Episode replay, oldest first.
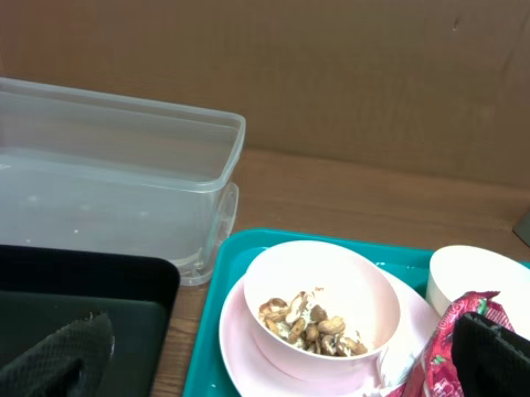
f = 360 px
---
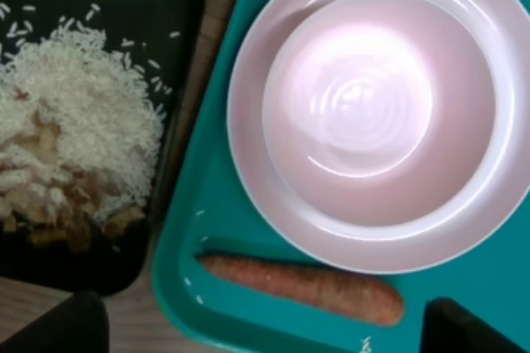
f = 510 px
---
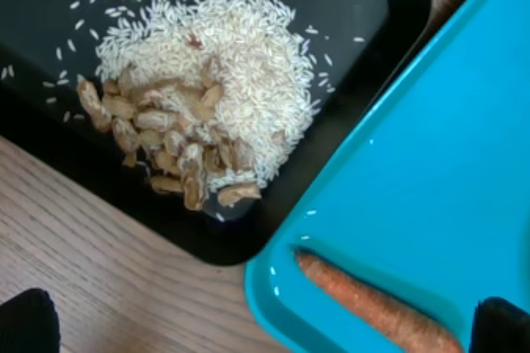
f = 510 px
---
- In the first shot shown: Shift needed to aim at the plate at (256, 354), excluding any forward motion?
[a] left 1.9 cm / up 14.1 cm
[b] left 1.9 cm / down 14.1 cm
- [b] left 1.9 cm / down 14.1 cm
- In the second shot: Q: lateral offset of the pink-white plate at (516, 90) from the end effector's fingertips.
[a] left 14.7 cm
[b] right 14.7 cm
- [b] right 14.7 cm
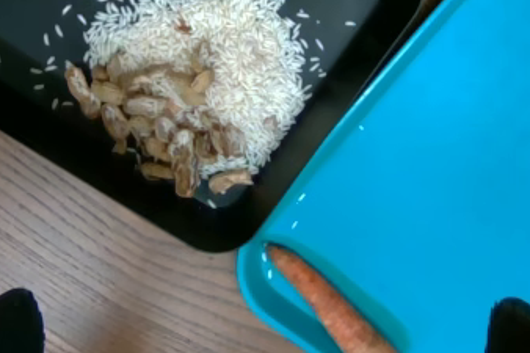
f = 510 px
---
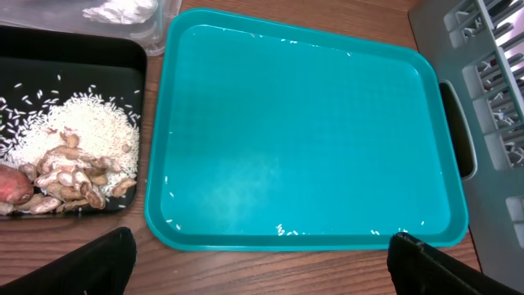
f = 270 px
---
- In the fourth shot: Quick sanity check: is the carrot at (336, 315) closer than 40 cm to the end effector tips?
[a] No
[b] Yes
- [b] Yes
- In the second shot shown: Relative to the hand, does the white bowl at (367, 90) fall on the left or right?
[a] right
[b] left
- [a] right
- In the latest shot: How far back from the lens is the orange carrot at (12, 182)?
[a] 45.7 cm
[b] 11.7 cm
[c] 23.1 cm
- [c] 23.1 cm
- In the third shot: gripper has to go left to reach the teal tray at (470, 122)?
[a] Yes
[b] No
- [b] No
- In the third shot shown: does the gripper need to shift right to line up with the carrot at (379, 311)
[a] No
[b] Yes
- [b] Yes
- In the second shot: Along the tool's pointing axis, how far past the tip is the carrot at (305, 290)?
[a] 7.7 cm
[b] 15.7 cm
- [b] 15.7 cm
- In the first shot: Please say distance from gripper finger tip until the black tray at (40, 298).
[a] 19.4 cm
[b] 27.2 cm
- [b] 27.2 cm
